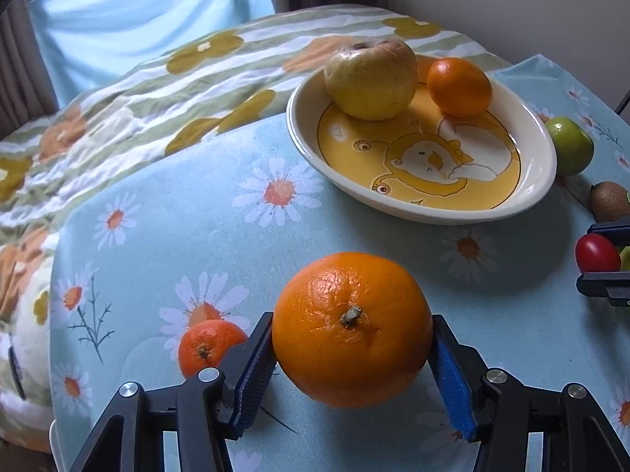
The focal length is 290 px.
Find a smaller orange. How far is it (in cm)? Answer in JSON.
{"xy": [459, 88], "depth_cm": 19.1}
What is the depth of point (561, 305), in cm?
14.9
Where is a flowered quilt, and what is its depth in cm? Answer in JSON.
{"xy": [228, 80], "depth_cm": 59.1}
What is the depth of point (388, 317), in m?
0.087
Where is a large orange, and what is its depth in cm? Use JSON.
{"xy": [351, 322], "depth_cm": 8.4}
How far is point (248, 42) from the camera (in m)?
0.690
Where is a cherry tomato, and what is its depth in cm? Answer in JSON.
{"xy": [596, 254], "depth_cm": 12.8}
